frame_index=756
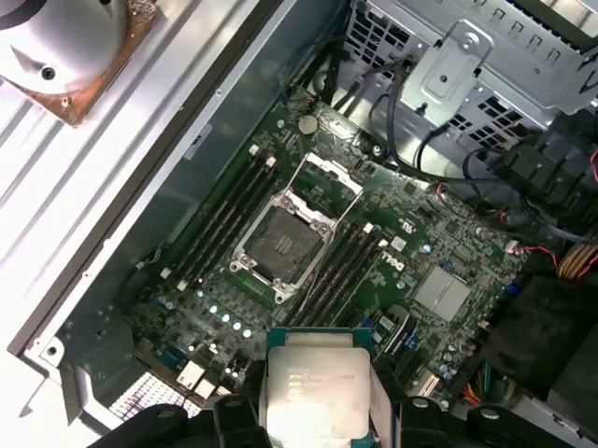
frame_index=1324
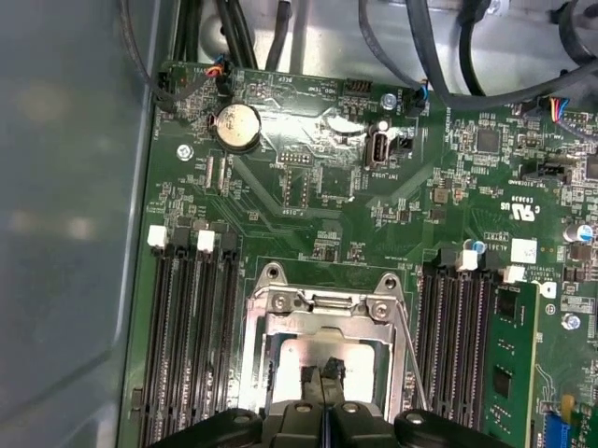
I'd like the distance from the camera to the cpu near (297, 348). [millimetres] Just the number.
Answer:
166
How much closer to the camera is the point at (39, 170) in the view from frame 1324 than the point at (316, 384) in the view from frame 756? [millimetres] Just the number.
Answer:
51
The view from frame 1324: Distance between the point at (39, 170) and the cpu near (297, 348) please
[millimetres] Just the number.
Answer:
119
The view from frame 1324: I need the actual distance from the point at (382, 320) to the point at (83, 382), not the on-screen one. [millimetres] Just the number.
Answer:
125
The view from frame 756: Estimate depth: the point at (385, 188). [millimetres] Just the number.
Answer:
380
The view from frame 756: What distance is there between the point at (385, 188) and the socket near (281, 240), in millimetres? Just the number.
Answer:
120
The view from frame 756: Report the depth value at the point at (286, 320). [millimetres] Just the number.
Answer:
369
